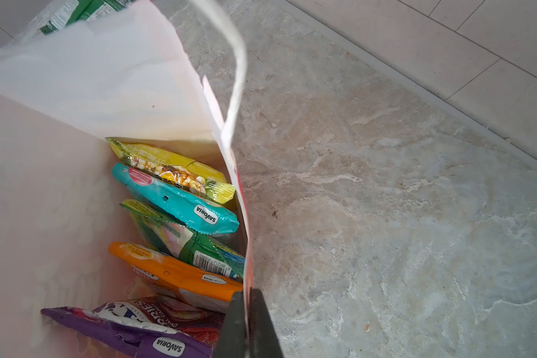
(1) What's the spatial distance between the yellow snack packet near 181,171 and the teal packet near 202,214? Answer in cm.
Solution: ~4.0 cm
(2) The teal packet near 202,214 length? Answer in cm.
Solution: ~12.6 cm
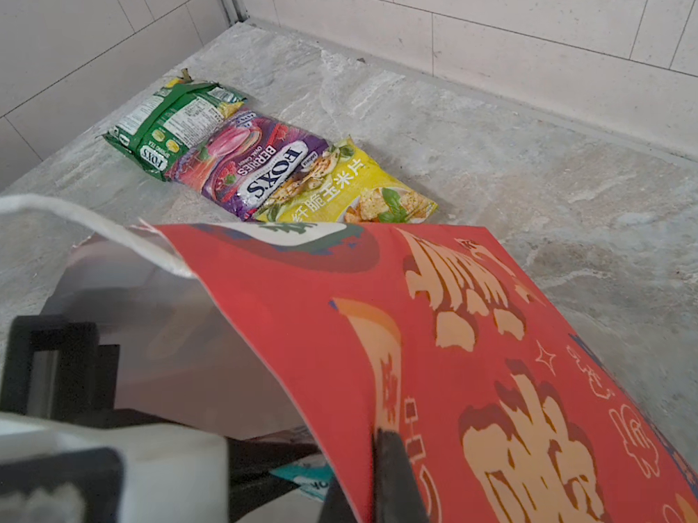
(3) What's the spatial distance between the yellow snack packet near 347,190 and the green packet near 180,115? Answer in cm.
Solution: ~27.3 cm
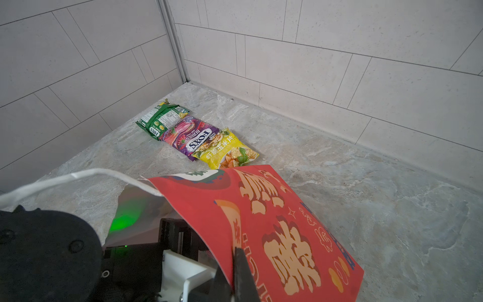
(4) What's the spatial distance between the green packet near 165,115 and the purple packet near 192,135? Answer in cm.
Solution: ~14.2 cm
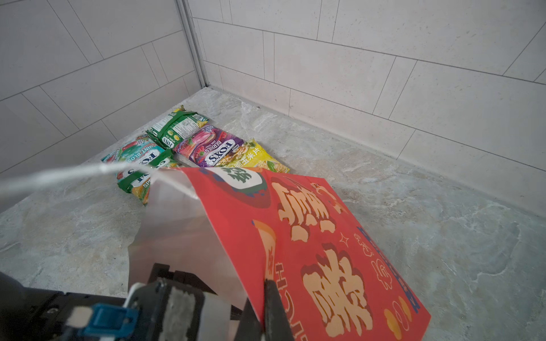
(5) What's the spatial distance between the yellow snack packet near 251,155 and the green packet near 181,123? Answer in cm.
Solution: ~26.8 cm
